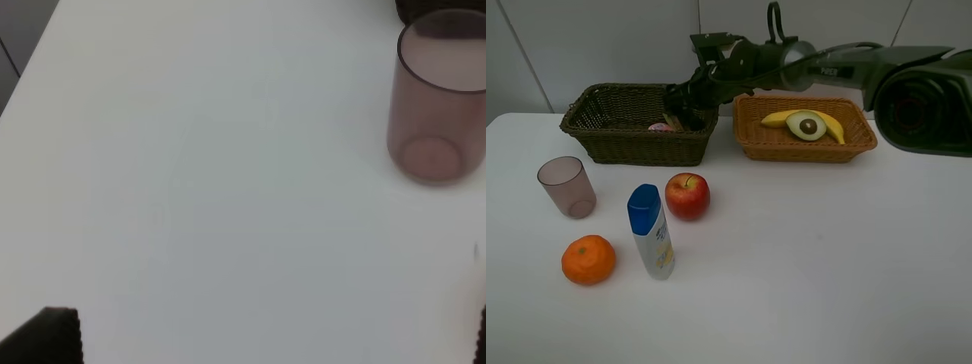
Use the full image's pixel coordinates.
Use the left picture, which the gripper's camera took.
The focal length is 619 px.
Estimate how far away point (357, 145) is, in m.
0.416
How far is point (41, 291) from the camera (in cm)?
35.9
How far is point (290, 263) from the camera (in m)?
0.367
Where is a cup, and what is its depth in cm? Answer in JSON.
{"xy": [454, 94], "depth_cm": 30.9}
